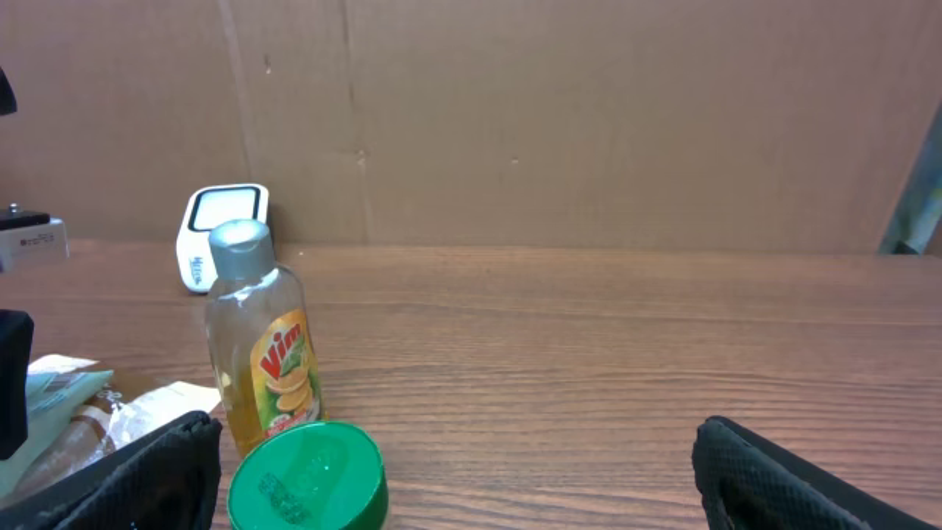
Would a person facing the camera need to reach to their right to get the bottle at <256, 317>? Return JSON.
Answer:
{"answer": "yes"}
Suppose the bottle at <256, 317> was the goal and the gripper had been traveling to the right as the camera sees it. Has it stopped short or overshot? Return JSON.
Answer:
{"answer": "overshot"}
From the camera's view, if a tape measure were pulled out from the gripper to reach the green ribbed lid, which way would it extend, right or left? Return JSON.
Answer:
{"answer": "left"}
